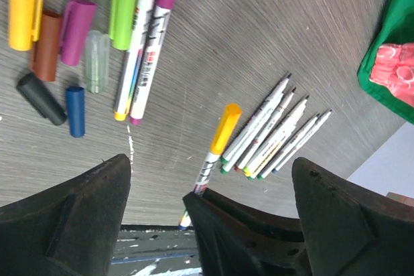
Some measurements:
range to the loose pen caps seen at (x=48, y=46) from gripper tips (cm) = 11.7
